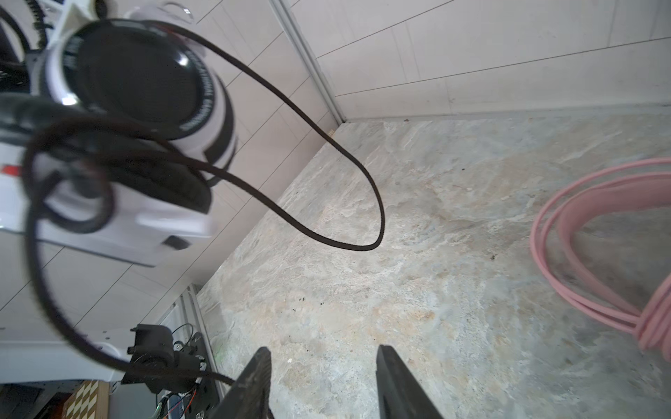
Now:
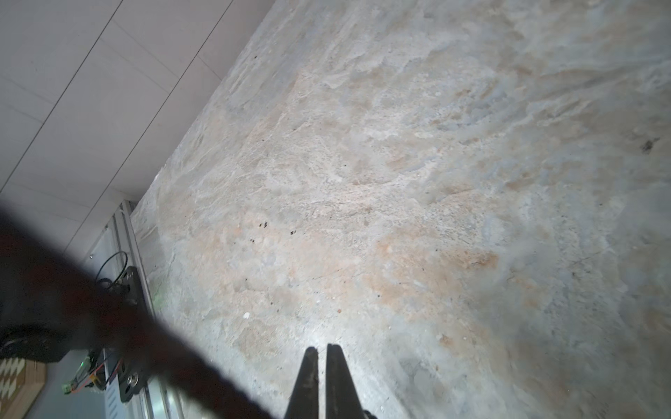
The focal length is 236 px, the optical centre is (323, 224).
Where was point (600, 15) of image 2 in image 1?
[471, 196]
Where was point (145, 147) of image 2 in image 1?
[215, 246]
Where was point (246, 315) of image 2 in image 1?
[290, 360]
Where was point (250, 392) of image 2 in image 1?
[292, 413]
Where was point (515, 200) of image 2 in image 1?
[441, 283]
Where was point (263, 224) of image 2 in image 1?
[302, 299]
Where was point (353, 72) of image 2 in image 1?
[358, 209]
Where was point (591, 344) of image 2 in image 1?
[475, 354]
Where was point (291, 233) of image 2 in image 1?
[321, 304]
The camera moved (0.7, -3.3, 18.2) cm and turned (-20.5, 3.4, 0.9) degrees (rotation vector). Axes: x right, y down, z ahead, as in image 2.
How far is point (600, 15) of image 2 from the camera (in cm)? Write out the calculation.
Same point in image 1: (471, 196)
Lens distortion: small, but non-square pixels can throw off triangulation
Estimated depth ≈ 18.7 cm
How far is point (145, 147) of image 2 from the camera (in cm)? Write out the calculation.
Same point in image 1: (215, 246)
Lens distortion: small
With the camera's turn undone = (215, 246) rotated by (20.5, -3.4, -0.9) degrees = (193, 161)
Shift in x = 193 − 145 = 48 px
Pixels from centre = 193 − 323 = -130 px
Depth = (focal length × move right − pixels from centre × move ahead) ÷ shift = (236 × 0.7 − (-130) × 18.2) ÷ 48 = (165.2 − (-2366)) ÷ 48 = 2531.2 ÷ 48 = 52.7 cm
